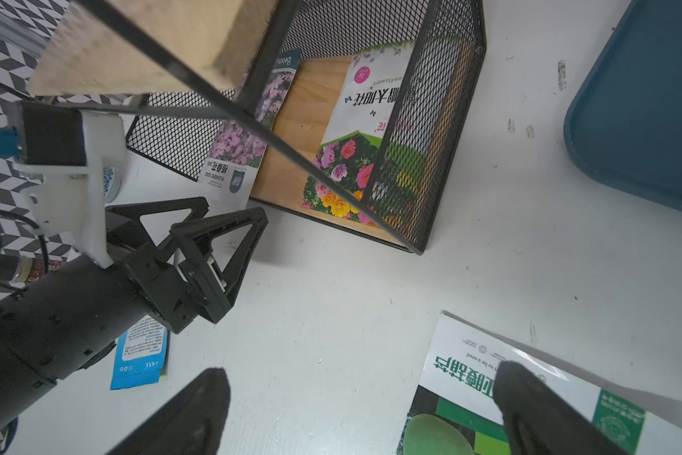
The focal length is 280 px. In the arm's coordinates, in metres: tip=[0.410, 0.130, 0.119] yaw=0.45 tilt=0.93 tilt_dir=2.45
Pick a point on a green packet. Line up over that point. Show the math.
Green packet: pixel (459, 362)
Spot straight below the gripper: (417, 349)
Error right in the picture ~ 0.026 m
Error up in the picture ~ -0.006 m
Picture right, in the arm's axes = (cos(yaw), sin(yaw)) = (cos(0.45), sin(0.45)) = (0.900, 0.435)
Picture up, in the arm's axes = (-sin(yaw), cos(yaw)) = (-0.435, 0.900)
Move = error right * picture right + error up * picture up = 0.026 * (0.900, 0.435) + (-0.006) * (-0.435, 0.900) = (0.026, 0.006) m
New position = tip + move = (0.410, 0.130) + (0.026, 0.006) = (0.436, 0.136) m
Length of the move = sqrt(0.026**2 + 0.006**2) = 0.027 m
Already lined up (within 0.02 m)? 0.027 >= 0.02, so no
